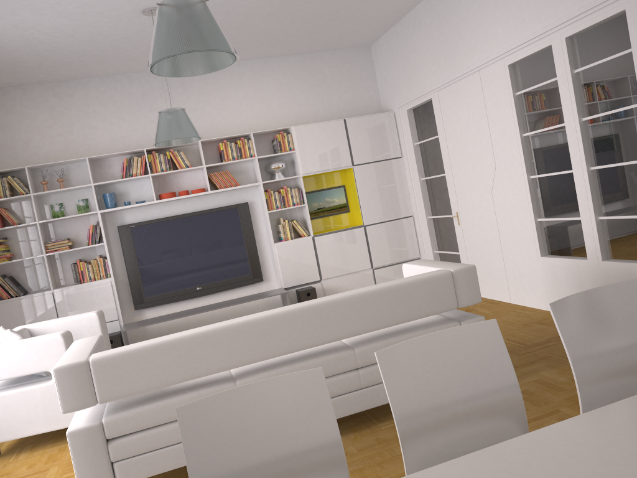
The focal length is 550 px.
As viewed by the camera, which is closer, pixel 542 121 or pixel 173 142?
pixel 542 121

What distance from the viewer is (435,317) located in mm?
3815

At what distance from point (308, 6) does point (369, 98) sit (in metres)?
2.31

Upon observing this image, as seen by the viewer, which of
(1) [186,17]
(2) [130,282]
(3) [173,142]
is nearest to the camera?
(1) [186,17]

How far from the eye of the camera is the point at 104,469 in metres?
3.01

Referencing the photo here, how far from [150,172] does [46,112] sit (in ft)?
4.81

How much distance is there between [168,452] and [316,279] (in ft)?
14.2

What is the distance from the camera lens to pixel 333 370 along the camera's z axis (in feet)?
11.1

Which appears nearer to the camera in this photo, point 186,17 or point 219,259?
point 186,17

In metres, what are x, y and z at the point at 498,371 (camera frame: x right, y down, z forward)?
(0.63, 0.50, 1.92)

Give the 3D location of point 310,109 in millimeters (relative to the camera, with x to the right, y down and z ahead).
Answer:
(-108, -1649, 7696)

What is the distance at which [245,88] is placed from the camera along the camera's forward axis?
293 inches

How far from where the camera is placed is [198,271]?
7092 millimetres

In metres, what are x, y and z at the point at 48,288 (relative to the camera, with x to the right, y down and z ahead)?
(-3.27, 0.74, 6.68)

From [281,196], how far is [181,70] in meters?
4.29

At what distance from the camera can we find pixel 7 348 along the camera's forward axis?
4.11 metres

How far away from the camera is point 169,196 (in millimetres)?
6853

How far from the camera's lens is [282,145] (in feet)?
23.8

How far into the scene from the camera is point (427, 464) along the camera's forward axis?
5.99ft

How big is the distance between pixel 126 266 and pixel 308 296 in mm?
2296

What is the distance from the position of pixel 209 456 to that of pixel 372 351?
6.29 ft

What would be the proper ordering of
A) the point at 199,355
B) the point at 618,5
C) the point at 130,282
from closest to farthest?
the point at 199,355 → the point at 618,5 → the point at 130,282

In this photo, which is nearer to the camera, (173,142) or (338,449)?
(338,449)
